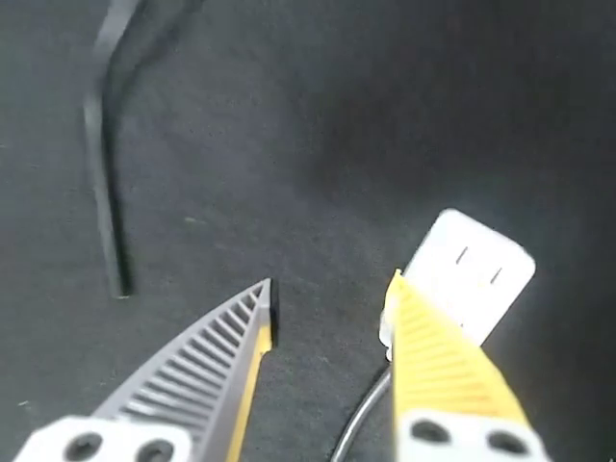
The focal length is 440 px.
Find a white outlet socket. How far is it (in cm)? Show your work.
Position in the image: (474, 274)
Edges: (423, 238), (511, 304)
Apparent size = √((511 - 423)² + (304 - 238)²) = 110 px
Actual size ≈ 3.4 cm
Distance from the camera = focal length · actual size / apparent size = 440 · 3.4 / 110 = 13.6 cm
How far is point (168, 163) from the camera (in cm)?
15.8
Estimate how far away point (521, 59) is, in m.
0.134
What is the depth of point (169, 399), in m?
0.083
